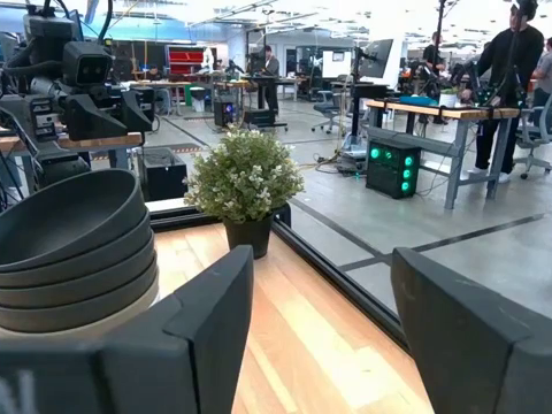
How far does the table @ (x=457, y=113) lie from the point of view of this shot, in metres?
3.21

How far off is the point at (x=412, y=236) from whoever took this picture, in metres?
2.93

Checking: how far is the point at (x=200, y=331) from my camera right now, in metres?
0.06

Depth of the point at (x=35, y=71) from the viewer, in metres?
0.53

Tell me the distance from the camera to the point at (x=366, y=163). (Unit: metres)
4.70

